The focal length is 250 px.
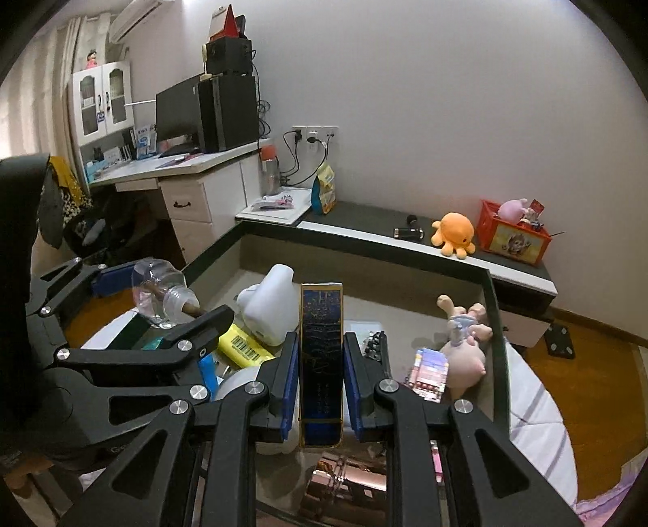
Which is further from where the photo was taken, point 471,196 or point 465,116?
point 471,196

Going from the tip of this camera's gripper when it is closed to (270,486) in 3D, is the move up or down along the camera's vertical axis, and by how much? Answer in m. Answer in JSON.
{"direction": "down", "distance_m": 0.096}

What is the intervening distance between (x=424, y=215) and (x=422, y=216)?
0.46 inches

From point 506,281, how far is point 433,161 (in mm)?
600

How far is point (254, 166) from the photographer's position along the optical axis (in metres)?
1.099

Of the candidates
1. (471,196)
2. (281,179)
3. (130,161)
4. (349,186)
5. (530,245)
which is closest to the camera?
(530,245)

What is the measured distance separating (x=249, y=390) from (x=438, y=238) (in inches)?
37.17

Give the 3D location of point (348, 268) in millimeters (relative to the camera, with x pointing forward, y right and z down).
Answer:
(253, 31, -10)

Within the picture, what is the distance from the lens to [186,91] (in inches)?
37.41

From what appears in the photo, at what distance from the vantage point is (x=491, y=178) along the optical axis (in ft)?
2.818

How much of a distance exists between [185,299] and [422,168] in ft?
3.696

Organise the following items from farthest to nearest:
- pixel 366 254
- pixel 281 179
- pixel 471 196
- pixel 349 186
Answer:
pixel 281 179 > pixel 349 186 > pixel 471 196 > pixel 366 254

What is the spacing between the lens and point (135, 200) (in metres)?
1.461

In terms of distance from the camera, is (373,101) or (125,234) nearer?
(373,101)

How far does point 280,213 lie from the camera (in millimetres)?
1038

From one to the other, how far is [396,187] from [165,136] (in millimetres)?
1413

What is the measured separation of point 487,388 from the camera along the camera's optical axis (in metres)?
0.132

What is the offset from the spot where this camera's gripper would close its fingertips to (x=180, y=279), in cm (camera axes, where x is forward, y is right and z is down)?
(1.4, -9.0, -3.5)

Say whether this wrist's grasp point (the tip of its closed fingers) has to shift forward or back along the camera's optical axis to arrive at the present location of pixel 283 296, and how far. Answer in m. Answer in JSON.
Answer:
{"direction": "forward", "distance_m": 0.061}

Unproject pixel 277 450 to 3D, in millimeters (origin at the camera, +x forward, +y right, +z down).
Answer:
(129, -26, 110)

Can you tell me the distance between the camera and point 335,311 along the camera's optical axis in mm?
111

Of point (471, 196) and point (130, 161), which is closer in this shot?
point (471, 196)

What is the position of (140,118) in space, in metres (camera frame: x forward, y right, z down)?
(1.360, -1.486, -1.328)

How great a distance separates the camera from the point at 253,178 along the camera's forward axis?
1.115 meters

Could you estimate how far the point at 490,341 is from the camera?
152mm

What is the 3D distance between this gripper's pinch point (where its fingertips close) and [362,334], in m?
0.055

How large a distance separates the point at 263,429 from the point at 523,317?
109.4 cm
